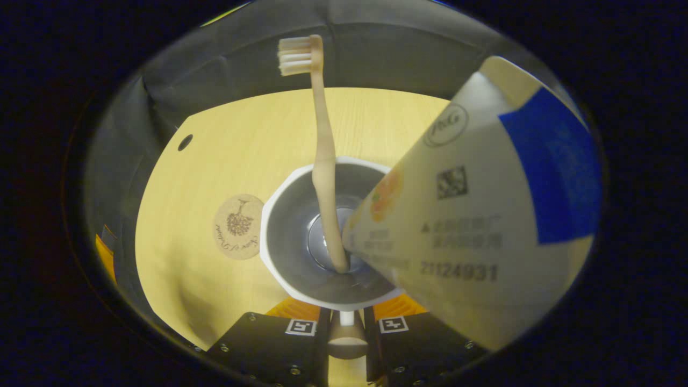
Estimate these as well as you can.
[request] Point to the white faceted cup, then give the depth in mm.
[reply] x=285, y=258, 88mm
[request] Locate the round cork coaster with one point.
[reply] x=238, y=227
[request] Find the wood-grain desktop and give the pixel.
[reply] x=242, y=134
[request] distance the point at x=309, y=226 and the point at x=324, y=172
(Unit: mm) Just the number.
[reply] 72
